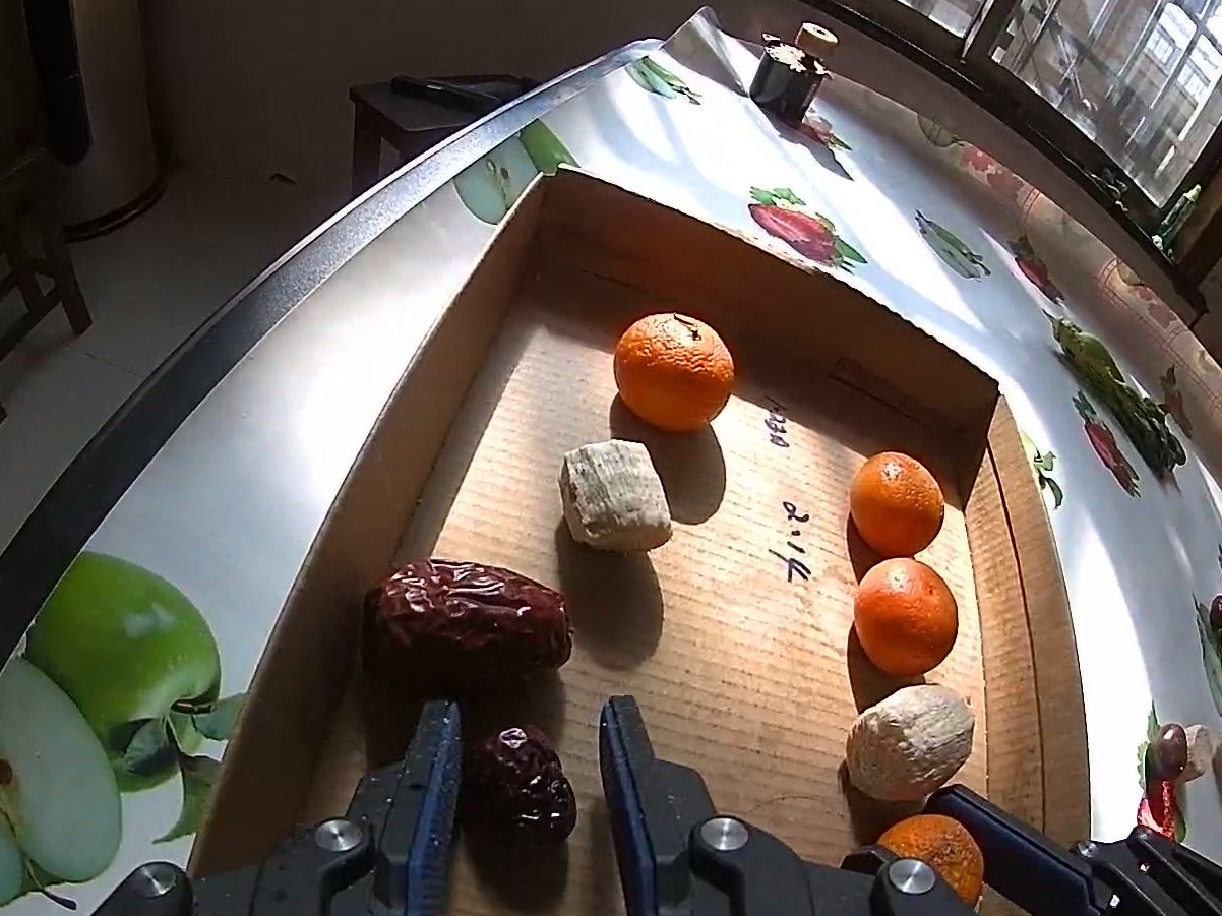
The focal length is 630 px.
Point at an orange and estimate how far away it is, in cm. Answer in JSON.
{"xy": [673, 364], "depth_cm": 16.2}
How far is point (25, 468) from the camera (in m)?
0.890
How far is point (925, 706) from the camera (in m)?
0.129
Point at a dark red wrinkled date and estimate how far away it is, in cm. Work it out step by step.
Location: (446, 626)
Edges: (363, 627), (568, 627)
Apparent span = 568 − 363 = 205 px
True span ≈ 4.1 cm
Depth = focal length × true span ÷ apparent span = 630 × 4.1 ÷ 205 = 12.6 cm
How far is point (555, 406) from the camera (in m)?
0.180
